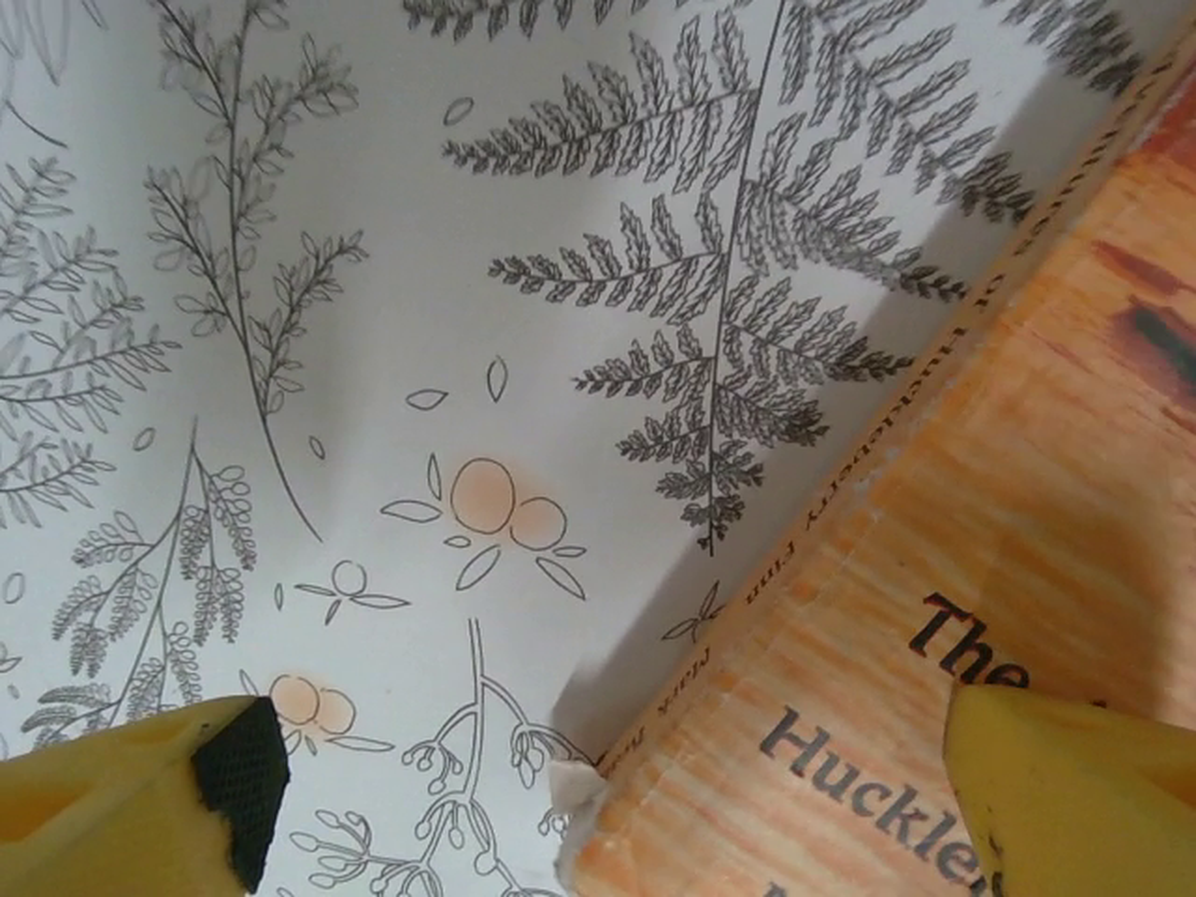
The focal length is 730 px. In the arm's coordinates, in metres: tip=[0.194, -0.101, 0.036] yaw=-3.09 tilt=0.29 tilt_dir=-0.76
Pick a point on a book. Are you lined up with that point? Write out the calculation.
Book: at (972, 561)
Going straight down, the gripper lands at: (644, 628)
Gap right in the picture ≈ 0.043 m
Gap up in the picture ≈ 0.022 m
Picture right, in the arm's axes = (cos(yaw), sin(yaw)) = (cos(-3.09), sin(-3.09)) = (-0.999, -0.052)
Picture up, in the arm's axes = (-sin(yaw), cos(yaw)) = (0.052, -0.999)
Move = gap right · picture right + gap up · picture up = 0.043 · (-0.999, -0.052) + 0.022 · (0.052, -0.999) = (-0.042, -0.024) m
New position = tip + move = (0.194, -0.101) + (-0.042, -0.024) = (0.152, -0.125) m
Distance to move = √((-0.042)² + (-0.024)²) = 0.048 m
Lined up (within 0.02 m)? 0.048 ≥ 0.02, so no
